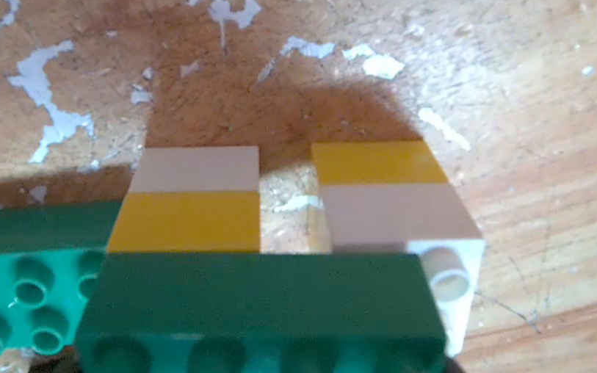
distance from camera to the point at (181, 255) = 10.0 cm
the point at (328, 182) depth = 12.4 cm
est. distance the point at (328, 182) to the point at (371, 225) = 1.6 cm
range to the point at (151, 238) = 10.4 cm
